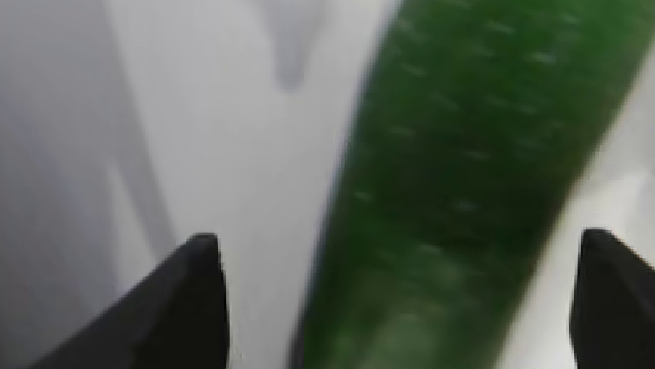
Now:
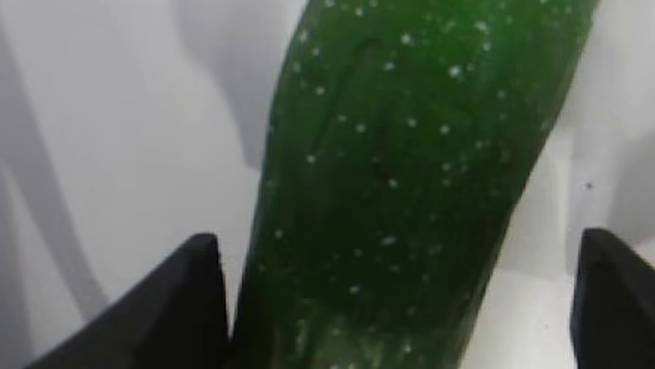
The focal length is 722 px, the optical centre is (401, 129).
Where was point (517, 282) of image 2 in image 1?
hidden
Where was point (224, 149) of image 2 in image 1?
[311, 133]
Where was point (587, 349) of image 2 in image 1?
on the gripper
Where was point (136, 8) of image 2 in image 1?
[234, 2]
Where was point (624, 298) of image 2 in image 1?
on the gripper
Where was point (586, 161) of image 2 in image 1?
[652, 150]
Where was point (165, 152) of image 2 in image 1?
[256, 135]
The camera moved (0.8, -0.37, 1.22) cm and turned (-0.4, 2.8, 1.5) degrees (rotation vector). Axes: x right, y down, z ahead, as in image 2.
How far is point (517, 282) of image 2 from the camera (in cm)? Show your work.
Same point in image 1: hidden, so can't triangulate
Depth by eye ≈ 13.5 cm
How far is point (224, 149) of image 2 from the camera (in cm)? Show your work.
Same point in image 1: (311, 133)
Lens distortion: small
Without the rotation = (311, 133) rotated by (0.4, -2.8, -1.5) degrees = (275, 131)
Parallax in x = 275 - 224 = 51 px
Pixels from centre = 275 - 401 = -126 px
Depth = (focal length · move right - pixels from centre · move ahead) / parallax = (722 · 0.8 - (-126) · 1.22) / 51 = (577.6 - (-153.72)) / 51 = 731.32 / 51 = 14.3 cm
